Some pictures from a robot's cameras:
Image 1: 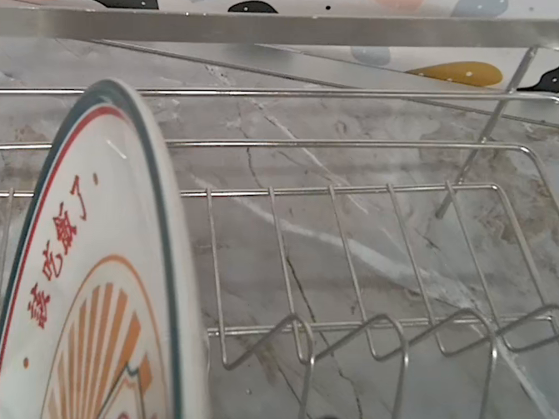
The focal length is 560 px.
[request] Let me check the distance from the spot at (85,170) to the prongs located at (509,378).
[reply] That's roughly 21.9 cm.
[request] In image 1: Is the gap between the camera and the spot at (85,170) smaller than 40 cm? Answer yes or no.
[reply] yes
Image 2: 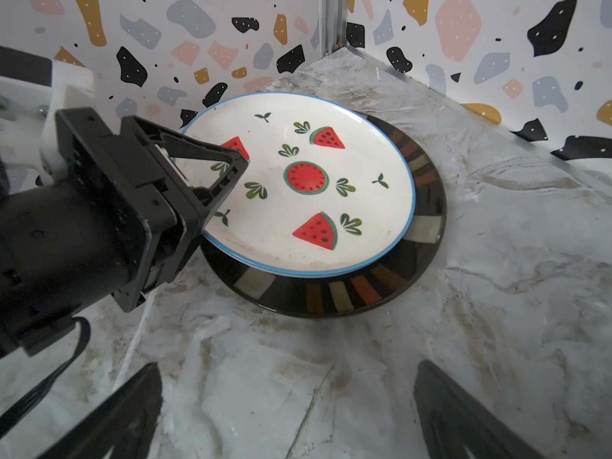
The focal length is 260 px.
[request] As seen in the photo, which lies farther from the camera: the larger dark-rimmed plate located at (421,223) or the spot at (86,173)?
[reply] It's the larger dark-rimmed plate located at (421,223).
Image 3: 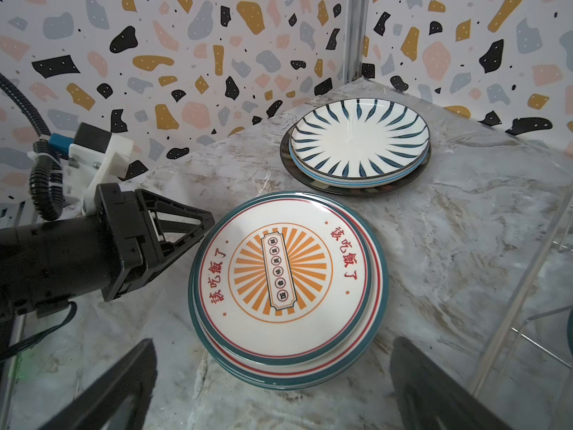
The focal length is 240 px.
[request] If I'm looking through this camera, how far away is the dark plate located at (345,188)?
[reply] That's 32.9 cm.
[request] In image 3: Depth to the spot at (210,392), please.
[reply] About 21.4 cm.
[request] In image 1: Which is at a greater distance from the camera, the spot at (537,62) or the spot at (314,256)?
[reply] the spot at (537,62)
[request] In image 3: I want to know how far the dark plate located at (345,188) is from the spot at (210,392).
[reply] Straight line: 26.2 cm.
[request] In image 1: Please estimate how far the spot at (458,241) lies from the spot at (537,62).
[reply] Close to 14.9 cm.
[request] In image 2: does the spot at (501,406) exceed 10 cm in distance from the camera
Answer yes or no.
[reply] yes
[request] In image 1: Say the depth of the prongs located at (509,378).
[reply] About 28.4 cm from the camera.
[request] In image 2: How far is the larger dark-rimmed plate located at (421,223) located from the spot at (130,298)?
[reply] Around 21.5 cm, point to point.
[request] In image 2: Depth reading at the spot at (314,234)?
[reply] It's 20.8 cm away.
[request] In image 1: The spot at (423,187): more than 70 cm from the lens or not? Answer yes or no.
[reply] no
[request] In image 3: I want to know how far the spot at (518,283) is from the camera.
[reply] The spot at (518,283) sits about 25.2 cm away.
